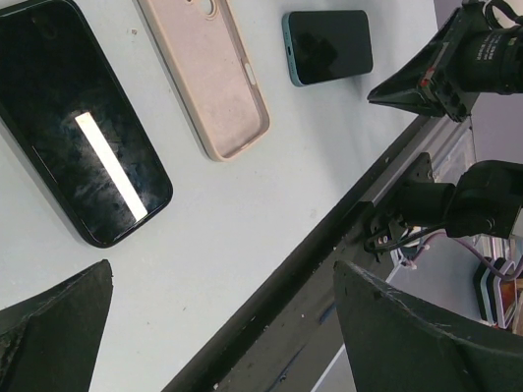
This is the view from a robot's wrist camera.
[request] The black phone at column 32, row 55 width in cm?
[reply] 7.6
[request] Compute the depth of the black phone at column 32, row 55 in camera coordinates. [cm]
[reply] 22.2
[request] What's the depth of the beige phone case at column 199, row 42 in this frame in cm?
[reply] 30.6
